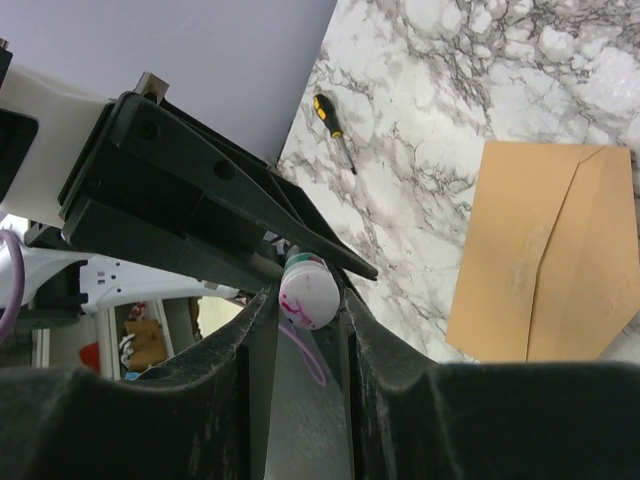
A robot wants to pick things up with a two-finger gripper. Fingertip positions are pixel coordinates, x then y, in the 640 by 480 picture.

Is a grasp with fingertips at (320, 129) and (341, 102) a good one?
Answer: Yes

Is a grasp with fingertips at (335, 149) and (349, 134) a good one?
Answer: No

